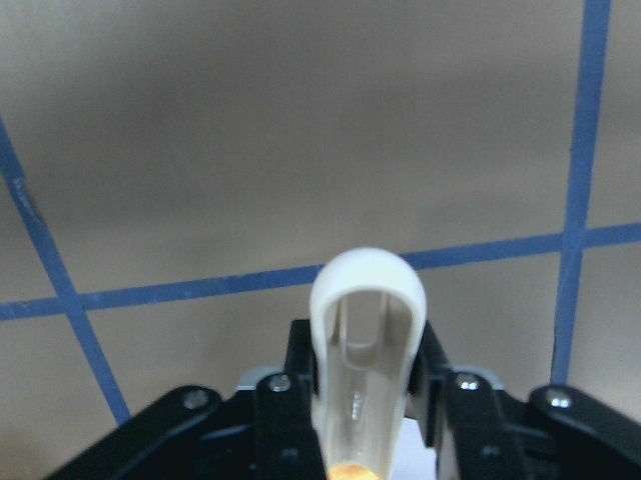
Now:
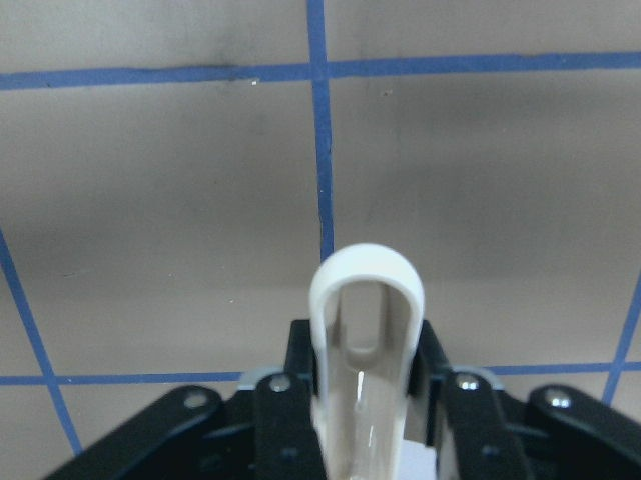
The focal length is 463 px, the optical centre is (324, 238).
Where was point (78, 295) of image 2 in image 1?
out of view
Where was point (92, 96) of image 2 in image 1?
out of view
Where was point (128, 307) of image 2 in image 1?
out of view
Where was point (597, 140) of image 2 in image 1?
out of view
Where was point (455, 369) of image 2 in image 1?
on the gripper
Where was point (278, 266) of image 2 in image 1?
out of view
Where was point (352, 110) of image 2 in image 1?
out of view
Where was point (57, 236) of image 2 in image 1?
out of view
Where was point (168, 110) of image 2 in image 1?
out of view
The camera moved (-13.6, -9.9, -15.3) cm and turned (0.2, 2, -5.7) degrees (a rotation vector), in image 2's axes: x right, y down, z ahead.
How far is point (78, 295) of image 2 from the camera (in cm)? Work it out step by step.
Match in image 1: out of view, so can't triangulate
Depth by eye: about 34.8 cm
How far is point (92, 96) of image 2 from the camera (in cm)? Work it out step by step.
Match in image 1: out of view, so can't triangulate
Depth by eye: about 29.1 cm
